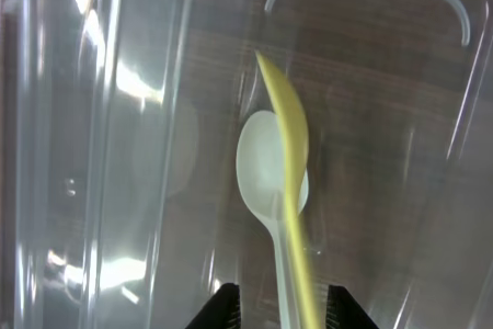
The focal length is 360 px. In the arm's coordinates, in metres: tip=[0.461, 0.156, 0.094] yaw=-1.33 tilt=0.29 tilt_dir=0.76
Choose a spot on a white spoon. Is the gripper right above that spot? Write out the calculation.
White spoon: at (260, 151)
Spot straight below the gripper: (310, 201)
Offset right in the image ~ -0.025 m
Offset up in the image ~ 0.029 m
Image right, in the arm's axes = (cos(yaw), sin(yaw)) = (cos(-1.33), sin(-1.33)) = (0.238, -0.971)
Image up, in the arm's axes = (-sin(yaw), cos(yaw)) = (0.971, 0.238)
Move = offset right * image right + offset up * image up = -0.025 * (0.238, -0.971) + 0.029 * (0.971, 0.238) = (0.022, 0.031) m
New position = tip + move = (0.461, 0.156) + (0.022, 0.031) = (0.483, 0.187) m
Distance to move = sqrt(0.022**2 + 0.031**2) = 0.038 m
Lined up (within 0.02 m)? 0.038 >= 0.02, so no
